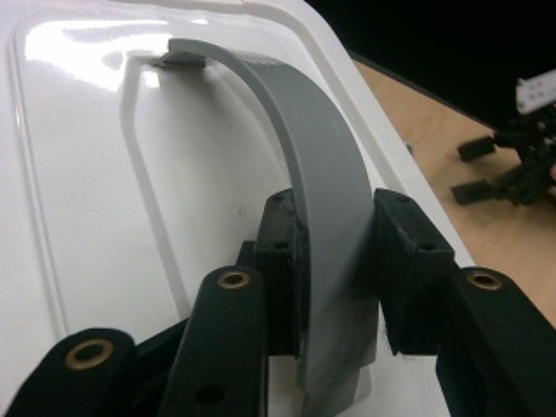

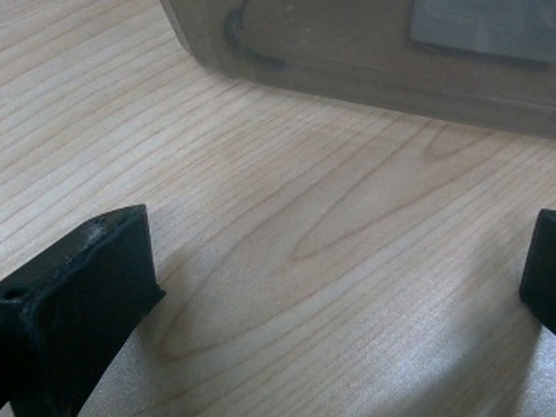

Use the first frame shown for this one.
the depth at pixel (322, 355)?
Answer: The z-distance from the camera to pixel (322, 355) is 8.4 cm.
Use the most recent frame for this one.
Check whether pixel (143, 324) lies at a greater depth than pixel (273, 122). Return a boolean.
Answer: False
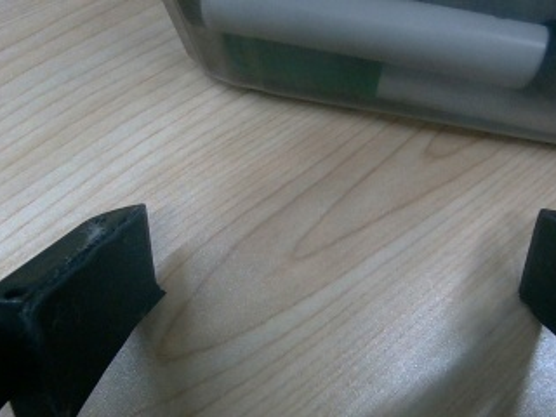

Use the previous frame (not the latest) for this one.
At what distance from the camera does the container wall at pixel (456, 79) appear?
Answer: From where the picture was taken, the container wall at pixel (456, 79) is about 11.3 cm away.
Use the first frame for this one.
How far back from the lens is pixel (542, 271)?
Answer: Pixel (542, 271) sits 34.8 cm from the camera.
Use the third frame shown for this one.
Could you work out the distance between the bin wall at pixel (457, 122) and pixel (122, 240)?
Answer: Measured in 3D, the distance from the bin wall at pixel (457, 122) to pixel (122, 240) is 9.6 cm.
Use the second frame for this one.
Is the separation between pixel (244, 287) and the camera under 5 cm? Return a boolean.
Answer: False
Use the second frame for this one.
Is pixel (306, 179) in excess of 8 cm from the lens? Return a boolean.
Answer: True
